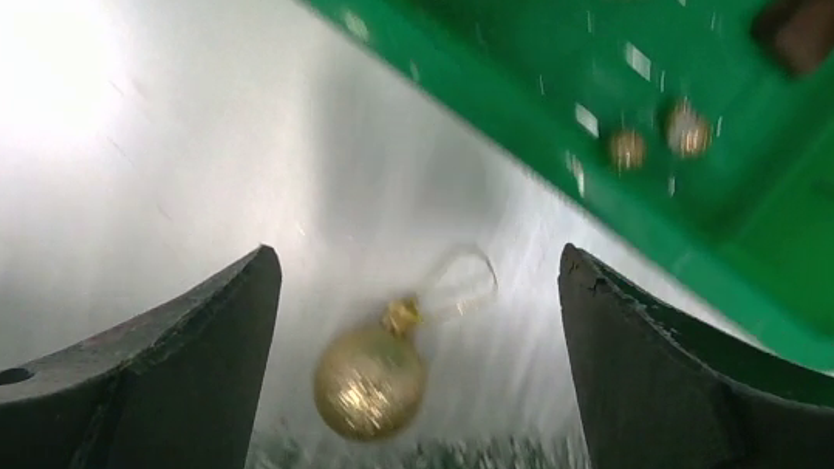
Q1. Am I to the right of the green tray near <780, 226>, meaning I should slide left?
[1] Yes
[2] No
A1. [2] No

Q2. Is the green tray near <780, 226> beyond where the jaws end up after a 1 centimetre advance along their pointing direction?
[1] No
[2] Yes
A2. [2] Yes

